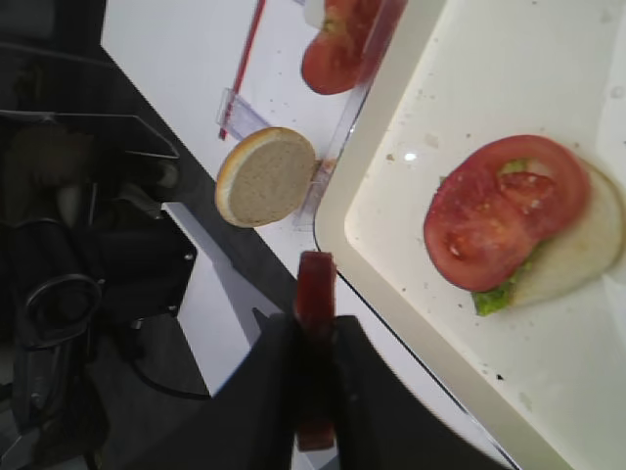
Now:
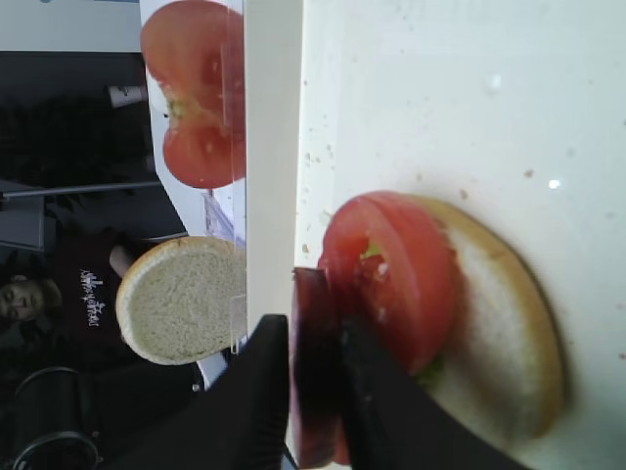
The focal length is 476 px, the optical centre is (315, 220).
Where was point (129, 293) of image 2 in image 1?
[241, 161]
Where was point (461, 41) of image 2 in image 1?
[605, 63]
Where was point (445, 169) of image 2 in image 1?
[566, 129]
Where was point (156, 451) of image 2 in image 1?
on the gripper
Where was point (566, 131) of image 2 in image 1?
out of view
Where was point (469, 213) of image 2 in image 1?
[576, 156]
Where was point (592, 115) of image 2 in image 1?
out of view
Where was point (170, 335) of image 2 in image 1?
[247, 202]
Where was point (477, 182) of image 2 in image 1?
[590, 140]
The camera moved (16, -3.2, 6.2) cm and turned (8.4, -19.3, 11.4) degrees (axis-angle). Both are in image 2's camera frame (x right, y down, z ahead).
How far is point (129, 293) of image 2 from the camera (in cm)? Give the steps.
Same point in image 1: (241, 161)
Lens distortion: small
With the camera's turn undone = (241, 161) rotated by (-8.4, 19.3, -11.4) degrees = (399, 231)
Parallax in x = 399 − 129 = 270 px
Pixels from centre = 399 − 315 = 84 px
Depth = (focal length × move right − pixels from centre × move ahead) ÷ parallax = (476 × 16 − 84 × 6.2) ÷ 270 = (7616 − 520.8) ÷ 270 = 7095.2 ÷ 270 = 26.3 cm
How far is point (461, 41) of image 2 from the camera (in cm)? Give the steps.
Same point in image 1: (605, 63)
Lens distortion: small
With the camera's turn undone = (605, 63) rotated by (-8.4, 19.3, -11.4) degrees = (820, 16)
Parallax in x = 820 − 461 = 359 px
Pixels from centre = 820 − 315 = 505 px
Depth = (focal length × move right − pixels from centre × move ahead) ÷ parallax = (476 × 16 − 505 × 6.2) ÷ 359 = (7616 − 3131) ÷ 359 = 4485 ÷ 359 = 12.5 cm
